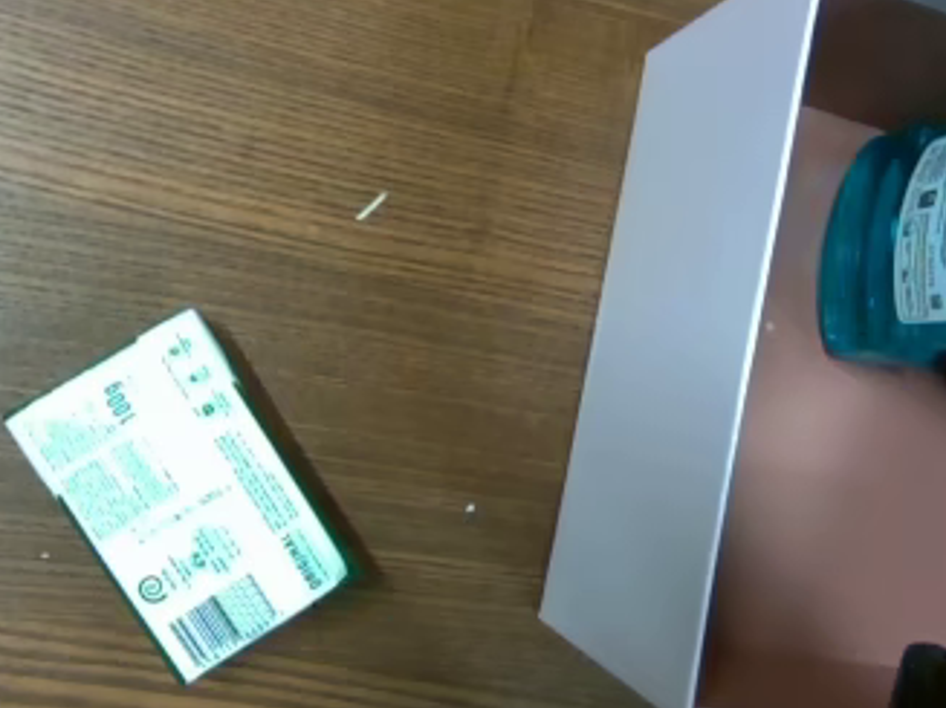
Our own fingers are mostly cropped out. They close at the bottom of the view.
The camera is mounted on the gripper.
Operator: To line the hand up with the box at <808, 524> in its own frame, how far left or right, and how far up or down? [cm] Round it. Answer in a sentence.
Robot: Shift 13cm right and 12cm down.
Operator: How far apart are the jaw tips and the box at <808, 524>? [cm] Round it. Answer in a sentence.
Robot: The gap is 26cm.
